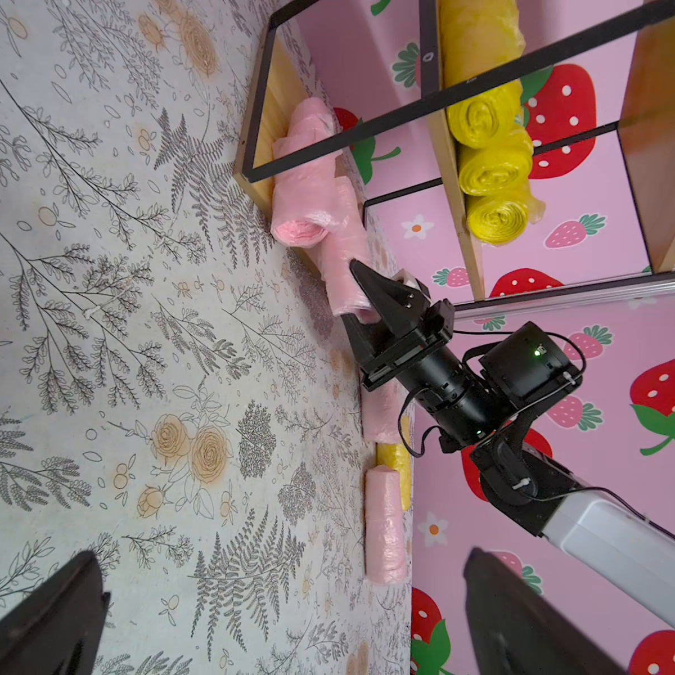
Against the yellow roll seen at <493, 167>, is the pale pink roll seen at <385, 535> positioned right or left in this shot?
left
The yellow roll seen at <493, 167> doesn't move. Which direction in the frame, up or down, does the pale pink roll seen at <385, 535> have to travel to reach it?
up
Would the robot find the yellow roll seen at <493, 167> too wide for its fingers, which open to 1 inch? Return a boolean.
true
